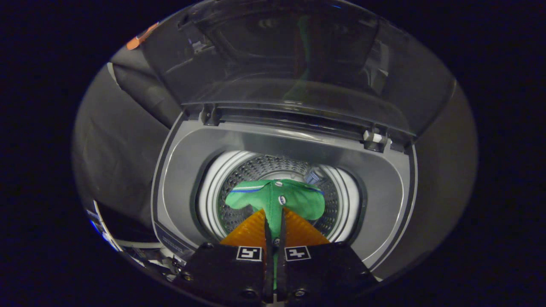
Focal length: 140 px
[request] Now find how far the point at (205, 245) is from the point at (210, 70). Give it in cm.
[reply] 19.3 cm.
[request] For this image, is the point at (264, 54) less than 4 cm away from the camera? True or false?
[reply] False.
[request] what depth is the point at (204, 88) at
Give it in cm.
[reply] 14.8 cm.
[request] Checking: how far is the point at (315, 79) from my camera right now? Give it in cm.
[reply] 12.0 cm.
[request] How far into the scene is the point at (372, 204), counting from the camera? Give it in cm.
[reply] 18.0 cm.
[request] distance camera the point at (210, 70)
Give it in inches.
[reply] 4.7 in.
